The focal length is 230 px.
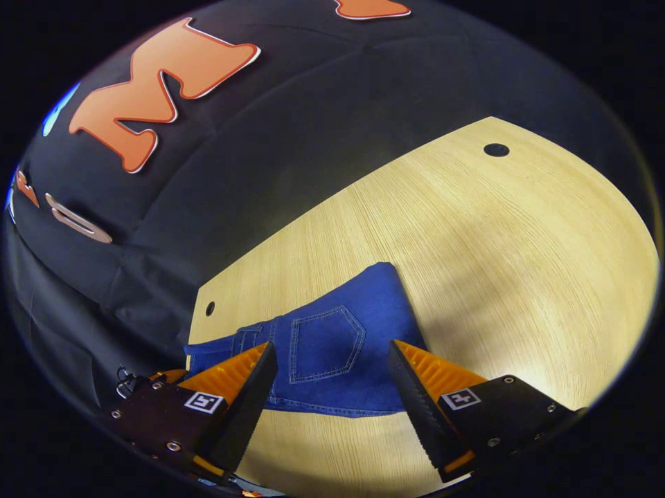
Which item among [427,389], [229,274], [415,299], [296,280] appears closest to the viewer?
[427,389]

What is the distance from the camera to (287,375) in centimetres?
26.0

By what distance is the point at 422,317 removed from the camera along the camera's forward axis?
253 millimetres

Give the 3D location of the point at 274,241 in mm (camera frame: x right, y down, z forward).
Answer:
(-149, -22, 556)

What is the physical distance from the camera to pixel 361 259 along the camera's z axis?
36.7 centimetres

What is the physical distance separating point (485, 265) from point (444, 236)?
80mm

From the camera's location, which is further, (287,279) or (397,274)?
(287,279)

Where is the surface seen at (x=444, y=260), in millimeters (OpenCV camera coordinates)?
(155, 17, 278)

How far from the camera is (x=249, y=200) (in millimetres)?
467

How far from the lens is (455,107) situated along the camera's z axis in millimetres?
340

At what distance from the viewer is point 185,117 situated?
0.259 metres

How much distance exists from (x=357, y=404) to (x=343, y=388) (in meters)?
0.029

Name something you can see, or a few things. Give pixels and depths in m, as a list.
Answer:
- back pocket (325, 335): 0.271 m
- jeans (366, 304): 0.263 m

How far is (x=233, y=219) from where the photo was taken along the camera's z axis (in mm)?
501

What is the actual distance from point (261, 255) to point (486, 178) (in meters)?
0.545

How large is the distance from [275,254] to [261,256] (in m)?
0.057

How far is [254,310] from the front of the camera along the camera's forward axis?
0.459m

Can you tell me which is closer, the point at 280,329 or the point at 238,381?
the point at 238,381
